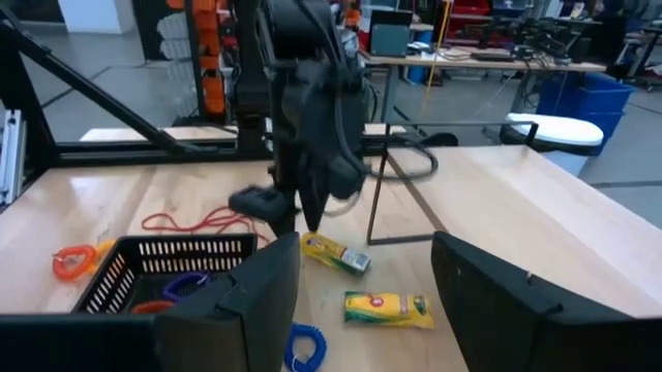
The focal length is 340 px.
Sorting by position in the frame with the highest in the image listed first, which of the yellow packet @ (380, 309) or the yellow pack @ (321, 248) comes first?
The yellow pack
Plotting raw top-origin pixel (x, y) centers on a standard y-up chart, which point sits nearer the chart's top, the yellow packet @ (380, 309) or the yellow pack?
The yellow packet
